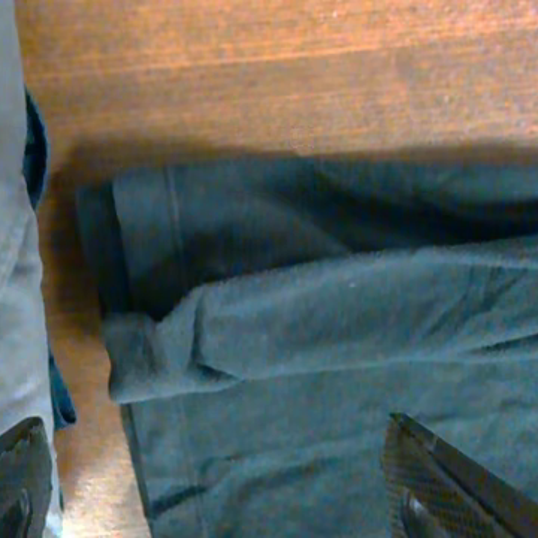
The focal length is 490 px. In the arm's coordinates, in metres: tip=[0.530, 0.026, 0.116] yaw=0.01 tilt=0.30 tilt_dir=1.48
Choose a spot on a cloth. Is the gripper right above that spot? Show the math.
Cloth: pixel (332, 293)
Spot straight below the gripper: (209, 317)
Offset right in the picture ≈ 0.050 m
Offset up in the picture ≈ 0.007 m
Picture right, in the arm's axes = (cos(yaw), sin(yaw)) = (cos(0.01), sin(0.01)) = (1.000, 0.010)
Picture up, in the arm's axes = (-sin(yaw), cos(yaw)) = (-0.010, 1.000)
Move = offset right × picture right + offset up × picture up = 0.050 × (1.000, 0.010) + 0.007 × (-0.010, 1.000) = (0.050, 0.007) m
New position = tip + move = (0.530, 0.026) + (0.050, 0.007) = (0.580, 0.033) m
Distance to move = √(0.050² + 0.007²) = 0.050 m
Lined up (within 0.02 m)? 0.050 ≥ 0.02, so no
